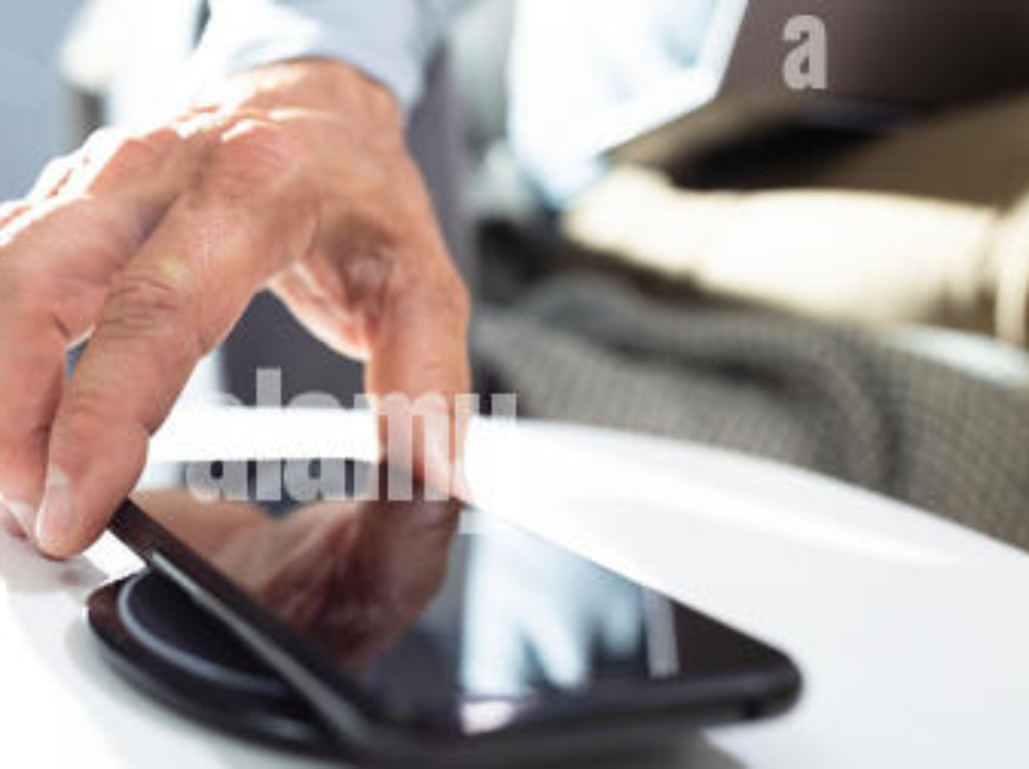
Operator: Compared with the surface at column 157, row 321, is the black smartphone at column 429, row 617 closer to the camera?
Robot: yes
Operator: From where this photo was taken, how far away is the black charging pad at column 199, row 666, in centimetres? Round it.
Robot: ~34 cm
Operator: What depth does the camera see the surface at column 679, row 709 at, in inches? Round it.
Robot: ~12 in
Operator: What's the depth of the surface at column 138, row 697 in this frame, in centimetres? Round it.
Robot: ~34 cm
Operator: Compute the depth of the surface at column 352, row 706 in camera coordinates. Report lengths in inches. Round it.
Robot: ~12 in
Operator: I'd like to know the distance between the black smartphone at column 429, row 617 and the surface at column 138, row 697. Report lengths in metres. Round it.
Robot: ~0.05 m
